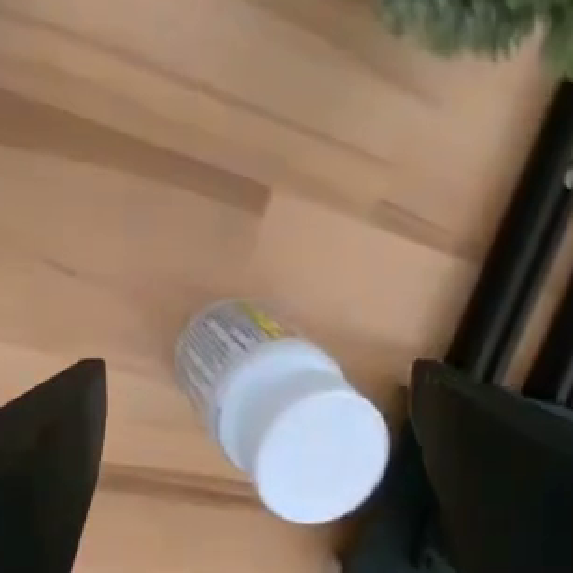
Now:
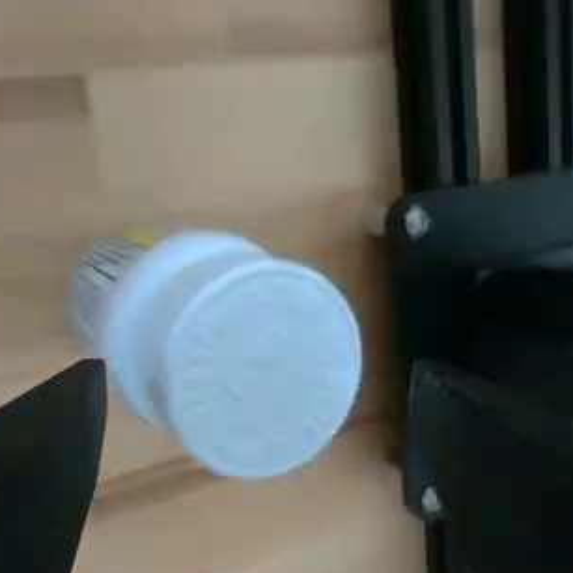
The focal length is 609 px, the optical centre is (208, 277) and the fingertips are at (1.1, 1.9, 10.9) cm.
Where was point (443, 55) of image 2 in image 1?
[517, 286]
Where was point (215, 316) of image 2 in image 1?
[311, 408]
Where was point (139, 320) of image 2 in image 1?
[256, 383]
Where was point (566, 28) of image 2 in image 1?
out of view
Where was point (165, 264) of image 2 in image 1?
[283, 360]
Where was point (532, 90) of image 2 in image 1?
[568, 340]
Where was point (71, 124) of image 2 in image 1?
[246, 215]
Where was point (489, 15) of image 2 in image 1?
[563, 273]
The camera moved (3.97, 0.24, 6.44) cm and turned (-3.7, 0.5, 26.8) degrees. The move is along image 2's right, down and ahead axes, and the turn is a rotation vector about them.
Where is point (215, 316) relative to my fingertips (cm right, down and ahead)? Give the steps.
Match in image 1: (311, 408)
Lens distortion: small
With the camera's turn undone = (311, 408) rotated by (3.7, -0.5, -26.8) degrees = (343, 310)
Parallax in x = 343 - 215 = 128 px
Pixels from centre = 343 - 208 = 135 px
Depth = (focal length * move right - pixels from centre * move ahead) / parallax = (609 * 3.97 - 135 * 6.44) / 128 = (2417.73 - 869.4) / 128 = 1548.33 / 128 = 12.1 cm
Right of the camera = (x - centre x) * depth / focal length = (215 - 208) * 12.1 / 609 = 0.1 cm
Down from the camera = (y - centre y) * depth / focal length = (316 - 277) * 12.1 / 609 = 0.8 cm
Offset = (right, down, depth) - fingertips = (0.1, 0.8, 12.1) - (1.1, 1.9, 10.9) = (-1.0, -1.1, 1.2) cm
Between the fingers? maybe
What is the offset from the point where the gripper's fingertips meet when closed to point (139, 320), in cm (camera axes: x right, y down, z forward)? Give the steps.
Match in image 1: (256, 383)
Lens distortion: small
With the camera's turn undone = (256, 383) rotated by (3.7, -0.5, -26.8) degrees = (284, 313)
Parallax in x = 284 - 139 = 145 px
Pixels from centre = 284 - 208 = 76 px
Depth = (focal length * move right - pixels from centre * move ahead) / parallax = (609 * 3.97 - 76 * 6.44) / 145 = (2417.73 - 489.44) / 145 = 1928.29 / 145 = 13.3 cm
Right of the camera = (x - centre x) * depth / focal length = (139 - 208) * 13.3 / 609 = -1.5 cm
Down from the camera = (y - centre y) * depth / focal length = (320 - 277) * 13.3 / 609 = 0.9 cm
Offset = (right, down, depth) - fingertips = (-1.5, 0.9, 13.3) - (1.1, 1.9, 10.9) = (-2.6, -1.0, 2.4) cm
Between the fingers? no
